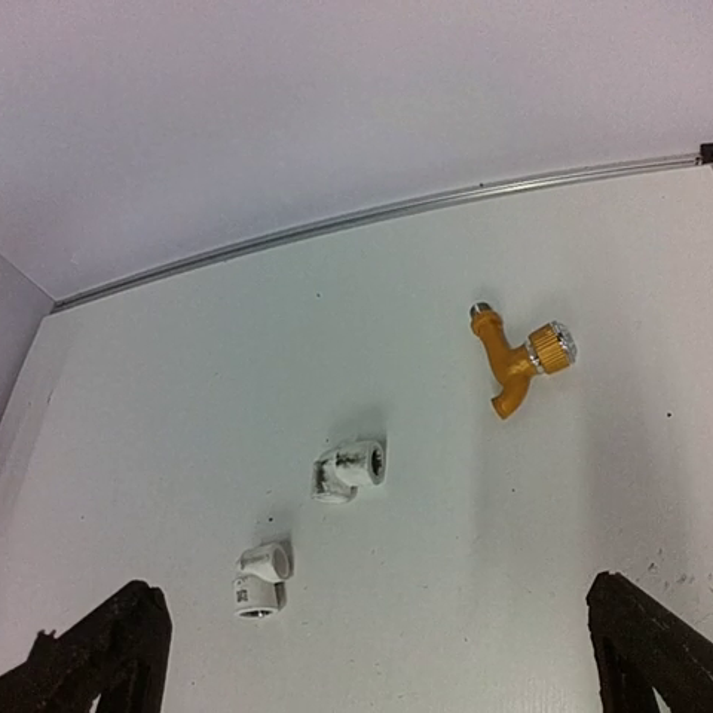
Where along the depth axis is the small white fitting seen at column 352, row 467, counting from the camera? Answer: Around 0.401 meters
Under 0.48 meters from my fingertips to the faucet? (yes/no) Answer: Yes
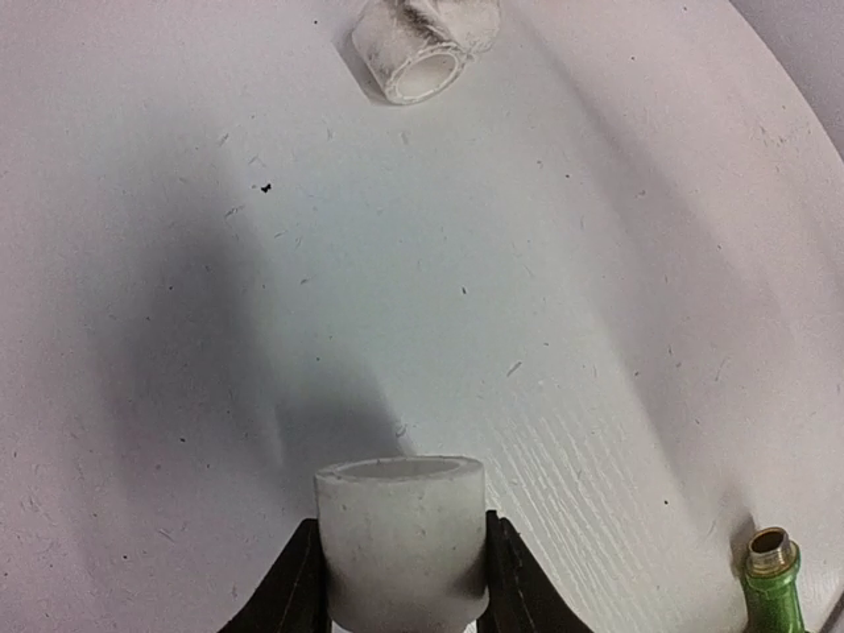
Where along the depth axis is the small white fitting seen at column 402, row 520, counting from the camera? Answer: Around 0.068 meters
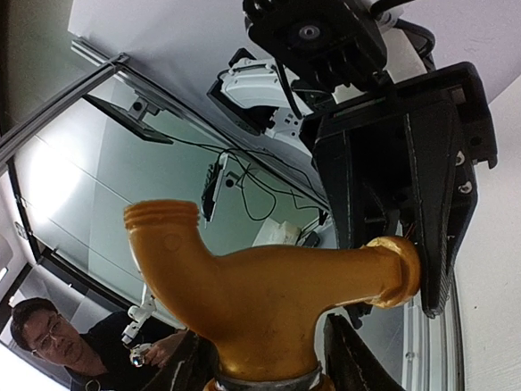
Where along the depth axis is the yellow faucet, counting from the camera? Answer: Around 0.069 meters
